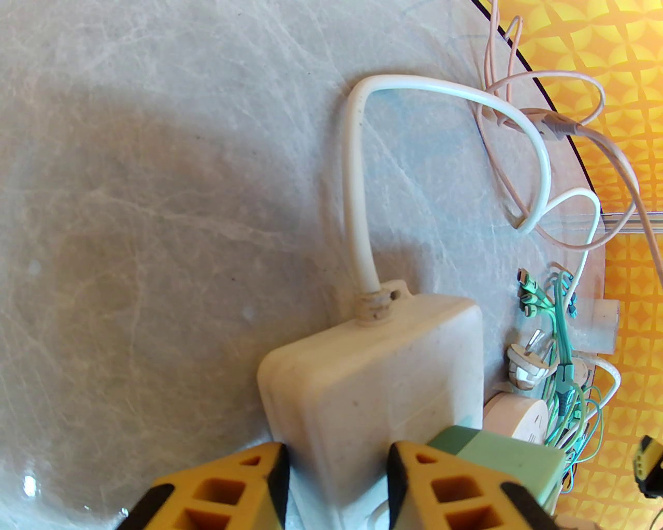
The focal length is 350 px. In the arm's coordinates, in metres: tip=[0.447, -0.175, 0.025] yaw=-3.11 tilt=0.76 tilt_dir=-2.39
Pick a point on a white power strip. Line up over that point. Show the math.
White power strip: at (372, 371)
Spot straight below the gripper: (309, 437)
Gap right in the picture ≈ 0.011 m
Gap up in the picture ≈ 0.022 m
Picture right, in the arm's axes = (cos(yaw), sin(yaw)) = (cos(-3.11), sin(-3.11)) = (-1.000, -0.032)
Picture up, in the arm's axes = (-sin(yaw), cos(yaw)) = (0.032, -1.000)
Move = gap right × picture right + gap up × picture up = 0.011 × (-1.000, -0.032) + 0.022 × (0.032, -1.000) = (-0.010, -0.022) m
Goal = tip + move = (0.447, -0.175) + (-0.010, -0.022) = (0.437, -0.197) m
Length of the move = √((-0.010)² + (-0.022)²) = 0.024 m
Lined up already (within 0.02 m)? 0.024 ≥ 0.02, so no
